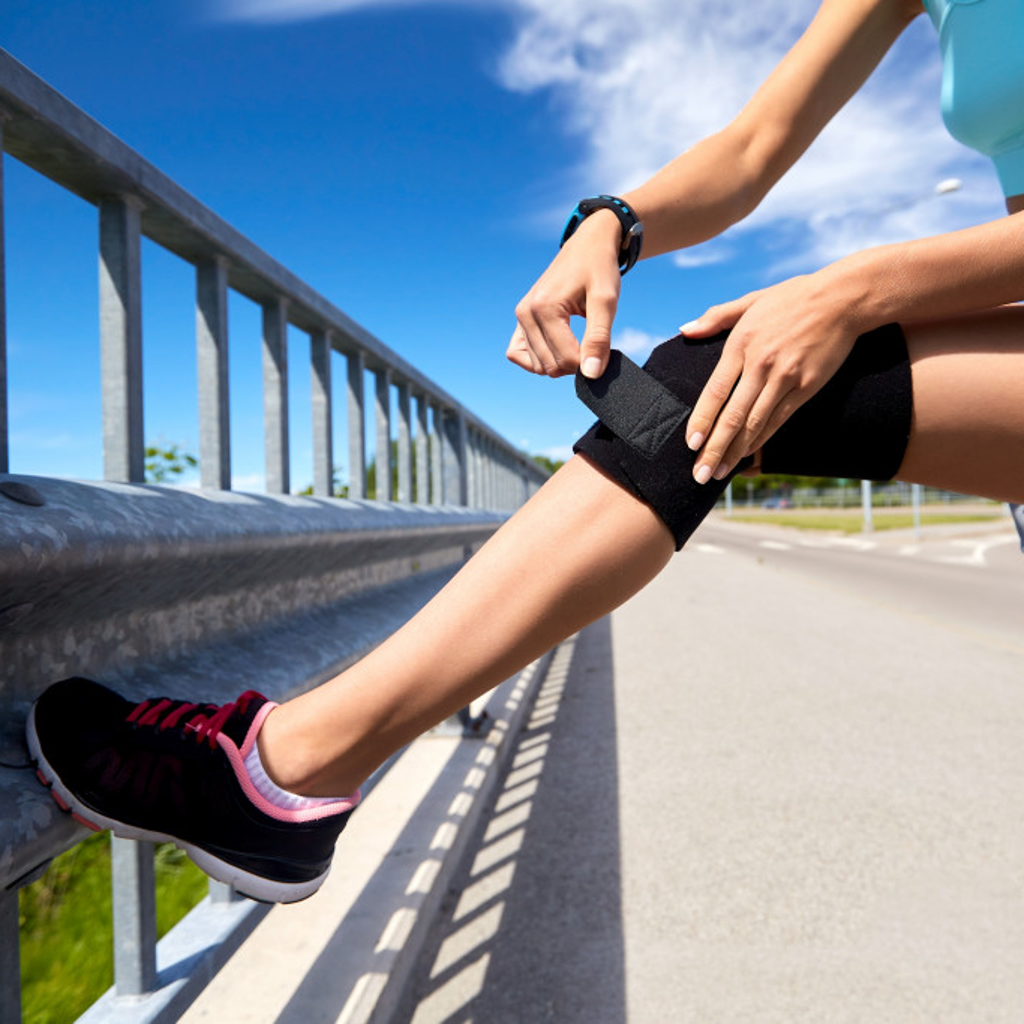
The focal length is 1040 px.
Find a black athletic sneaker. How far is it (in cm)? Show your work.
Location: (182, 783)
Edges: (32, 709), (329, 859)
Span in pixels = sqrt((329 - 32)^2 + (859 - 709)^2) = 333 px
Actual span: about 25.0 cm
Depth = focal length * actual span / span in pixels = 1040 * 25.0 / 333 = 78.1 cm
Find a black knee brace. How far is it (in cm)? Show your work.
Location: (798, 447)
Edges: (579, 438), (910, 407)
Span in pixels = sqrt((910 - 579)^2 + (438 - 407)^2) = 332 px
Actual span: about 24.0 cm
Depth = focal length * actual span / span in pixels = 1040 * 24.0 / 332 = 75.2 cm
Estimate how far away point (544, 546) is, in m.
0.74
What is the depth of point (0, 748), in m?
0.67
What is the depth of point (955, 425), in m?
0.76
